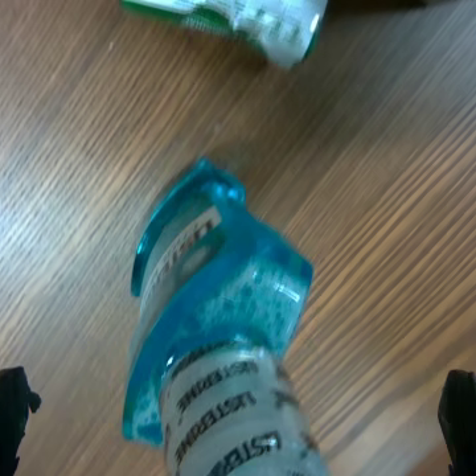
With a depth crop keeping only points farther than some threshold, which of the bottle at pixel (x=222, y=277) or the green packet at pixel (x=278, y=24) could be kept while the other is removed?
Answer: the green packet
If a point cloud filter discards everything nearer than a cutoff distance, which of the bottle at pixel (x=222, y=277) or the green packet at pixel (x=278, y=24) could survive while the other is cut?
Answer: the green packet
